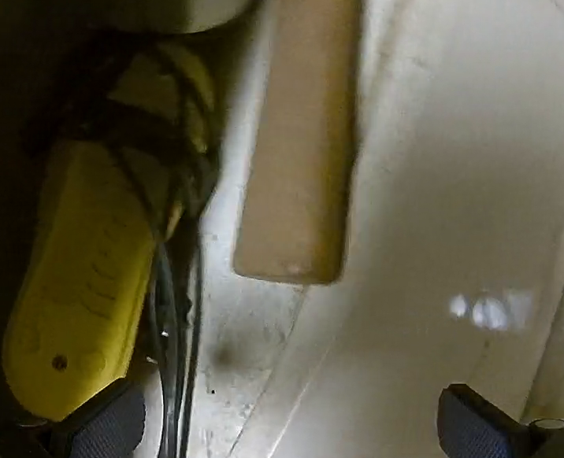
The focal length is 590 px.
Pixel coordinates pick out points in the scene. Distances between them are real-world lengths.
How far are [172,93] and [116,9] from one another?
0.045m

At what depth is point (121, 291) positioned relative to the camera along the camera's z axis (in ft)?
0.644

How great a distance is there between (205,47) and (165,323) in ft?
0.369

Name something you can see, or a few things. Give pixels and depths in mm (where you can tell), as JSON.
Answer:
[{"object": "wooden handle", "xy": [306, 57], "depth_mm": 165}, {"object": "white drawer", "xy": [465, 136]}]

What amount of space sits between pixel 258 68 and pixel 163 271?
3.29 inches

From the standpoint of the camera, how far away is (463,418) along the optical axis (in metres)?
0.122

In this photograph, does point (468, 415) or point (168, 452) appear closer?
point (468, 415)

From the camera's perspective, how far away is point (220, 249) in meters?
0.206

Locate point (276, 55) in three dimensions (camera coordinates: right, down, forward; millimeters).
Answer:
(-2, -52, 172)

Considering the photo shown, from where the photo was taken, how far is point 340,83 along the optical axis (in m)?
0.162

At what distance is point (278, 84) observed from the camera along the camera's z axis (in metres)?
0.168

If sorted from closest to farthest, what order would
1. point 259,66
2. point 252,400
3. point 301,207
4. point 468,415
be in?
point 468,415
point 301,207
point 252,400
point 259,66

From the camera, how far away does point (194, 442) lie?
0.192 meters

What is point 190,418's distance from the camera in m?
0.195

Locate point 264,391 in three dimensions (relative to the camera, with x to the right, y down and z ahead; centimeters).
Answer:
(-0.6, 5.2, 18.4)

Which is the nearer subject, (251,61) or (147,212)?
(147,212)

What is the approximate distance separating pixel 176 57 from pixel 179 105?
0.069 feet

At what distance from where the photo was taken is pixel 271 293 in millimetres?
183
